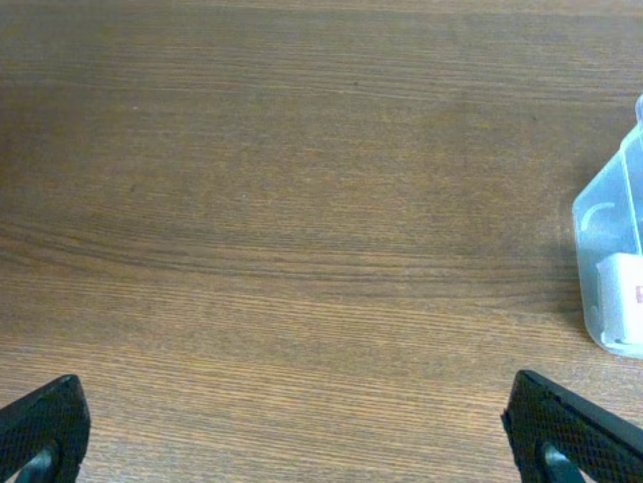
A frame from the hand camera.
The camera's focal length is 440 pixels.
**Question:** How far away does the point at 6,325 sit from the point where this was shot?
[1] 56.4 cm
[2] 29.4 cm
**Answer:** [2]

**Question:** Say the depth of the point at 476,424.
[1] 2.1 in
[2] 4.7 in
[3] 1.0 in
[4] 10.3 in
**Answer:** [4]

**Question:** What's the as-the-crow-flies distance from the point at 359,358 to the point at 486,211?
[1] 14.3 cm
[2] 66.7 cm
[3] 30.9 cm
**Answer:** [1]

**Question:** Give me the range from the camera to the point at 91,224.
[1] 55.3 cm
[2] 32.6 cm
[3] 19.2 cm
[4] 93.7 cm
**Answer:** [2]

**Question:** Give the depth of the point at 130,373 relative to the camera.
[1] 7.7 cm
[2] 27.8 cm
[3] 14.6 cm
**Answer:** [2]

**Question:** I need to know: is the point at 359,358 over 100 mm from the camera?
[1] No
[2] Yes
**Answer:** [2]

